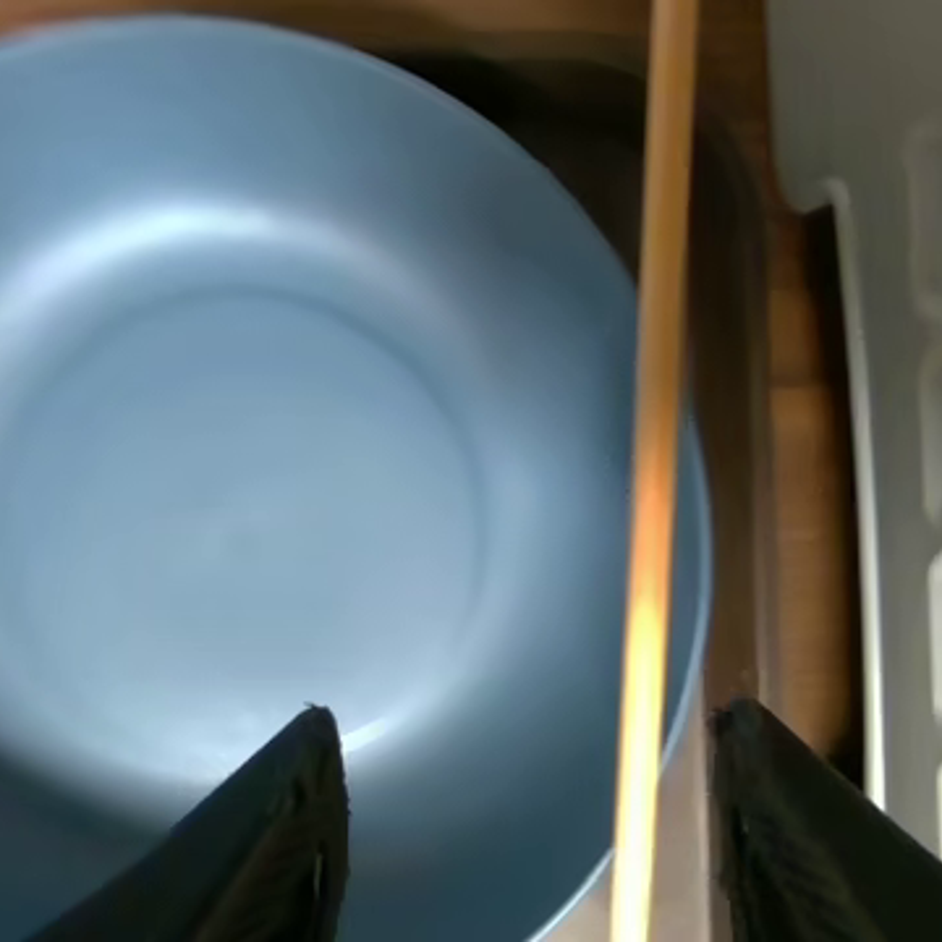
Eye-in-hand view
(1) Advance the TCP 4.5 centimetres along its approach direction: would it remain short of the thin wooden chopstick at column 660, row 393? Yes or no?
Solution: yes
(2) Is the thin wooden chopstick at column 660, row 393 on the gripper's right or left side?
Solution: Right, judging by the image.
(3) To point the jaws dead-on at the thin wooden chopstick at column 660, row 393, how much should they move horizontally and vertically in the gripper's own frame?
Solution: Go 2.6 centimetres to the right and 2.0 centimetres up.
